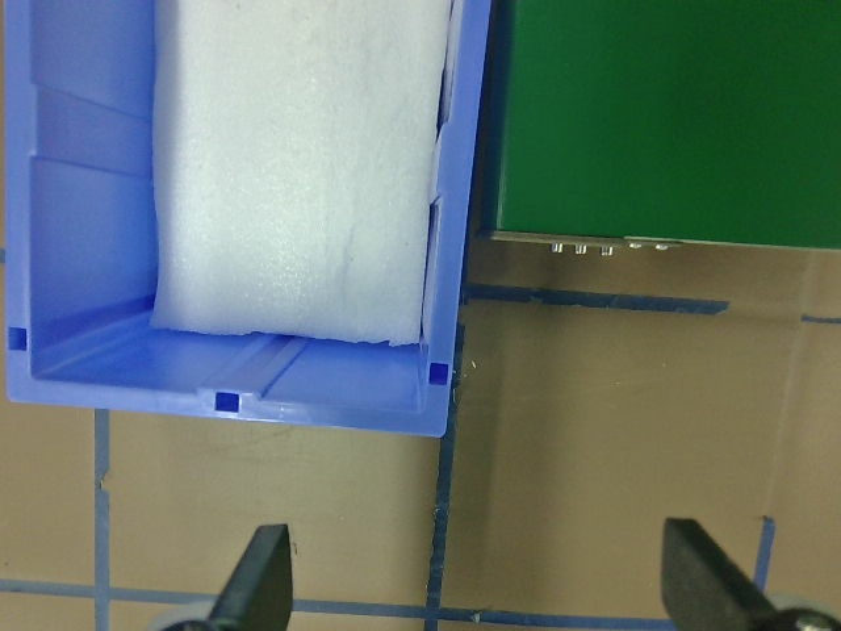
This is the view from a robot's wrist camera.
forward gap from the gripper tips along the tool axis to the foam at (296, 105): 22.0 centimeters
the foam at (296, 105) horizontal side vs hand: Left
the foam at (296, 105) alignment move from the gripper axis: Left by 9.0 centimeters; up by 15.9 centimeters
